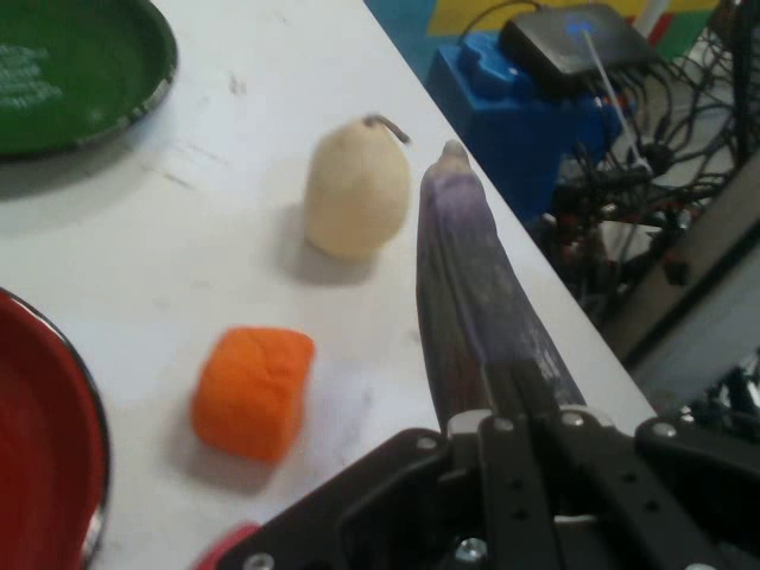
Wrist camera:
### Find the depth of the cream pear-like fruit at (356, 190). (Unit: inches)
Approximately 15.6 in.

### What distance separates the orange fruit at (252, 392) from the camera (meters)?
Around 0.321 m.

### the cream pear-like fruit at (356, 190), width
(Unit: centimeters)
Maybe 6.0 cm.

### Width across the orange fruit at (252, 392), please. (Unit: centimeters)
My estimate is 5.0 cm.

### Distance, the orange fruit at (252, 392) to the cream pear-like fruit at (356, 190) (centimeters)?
They're about 13.4 cm apart.

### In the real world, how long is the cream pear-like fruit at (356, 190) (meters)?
0.087 m or so.

